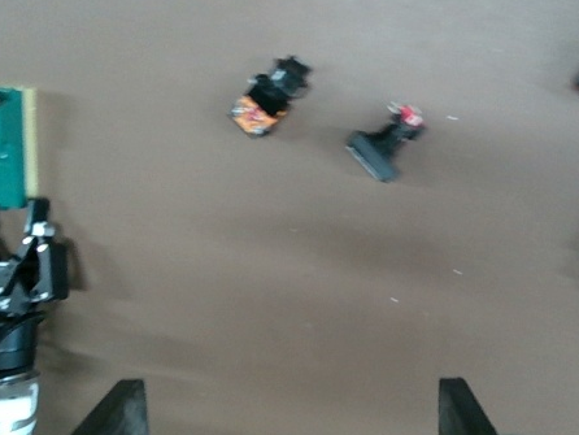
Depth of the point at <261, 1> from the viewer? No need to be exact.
Roughly 17 inches from the viewpoint.
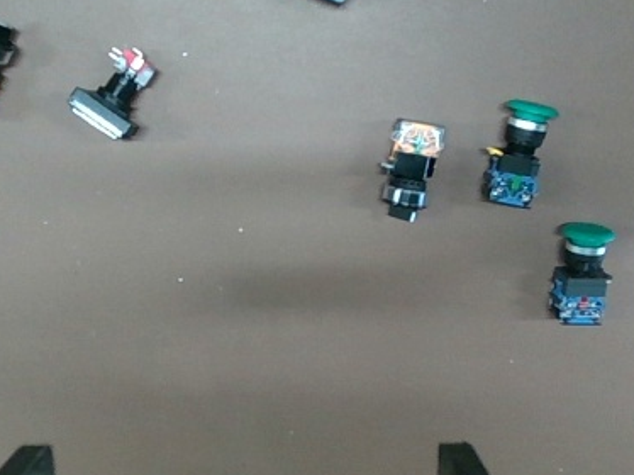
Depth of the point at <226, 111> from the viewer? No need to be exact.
Roughly 20 inches from the viewpoint.
